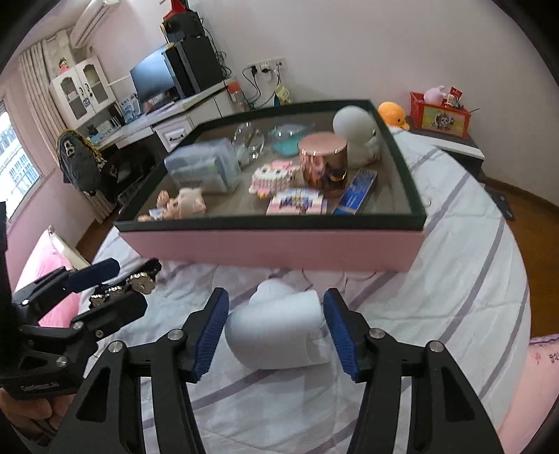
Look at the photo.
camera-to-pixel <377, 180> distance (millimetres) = 196
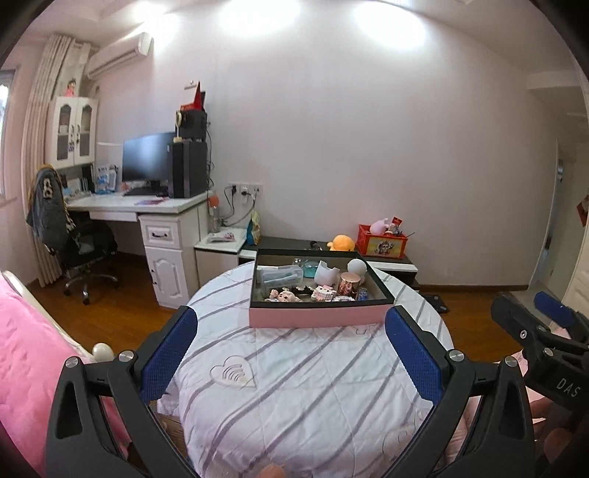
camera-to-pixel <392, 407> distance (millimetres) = 230
